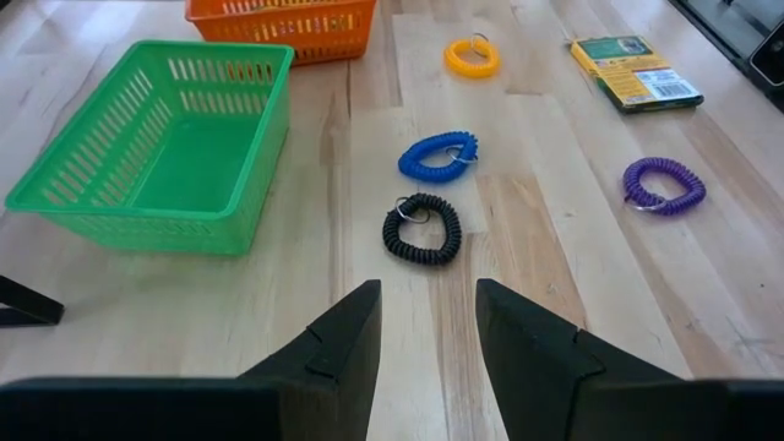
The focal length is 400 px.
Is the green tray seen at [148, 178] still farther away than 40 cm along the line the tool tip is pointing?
nope
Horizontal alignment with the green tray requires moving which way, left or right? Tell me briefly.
That's left.
